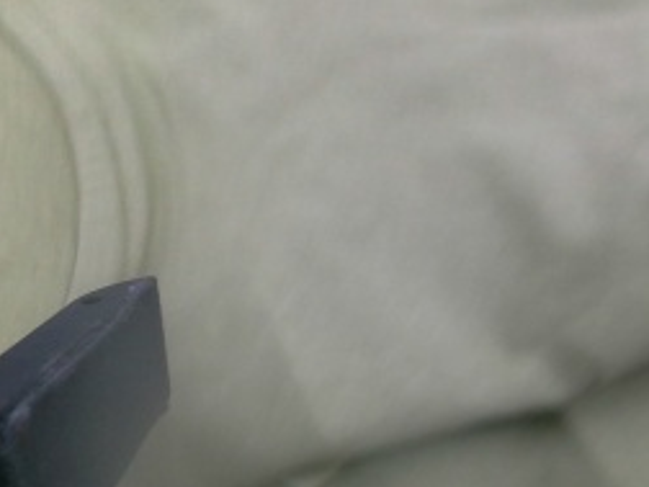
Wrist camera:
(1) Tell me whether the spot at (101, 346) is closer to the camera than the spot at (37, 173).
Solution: yes
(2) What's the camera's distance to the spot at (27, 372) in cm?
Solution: 6.5
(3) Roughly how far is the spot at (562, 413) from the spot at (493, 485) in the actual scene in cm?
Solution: 2.4
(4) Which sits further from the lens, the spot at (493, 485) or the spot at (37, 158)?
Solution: spot at (37, 158)
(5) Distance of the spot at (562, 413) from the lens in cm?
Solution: 11.8
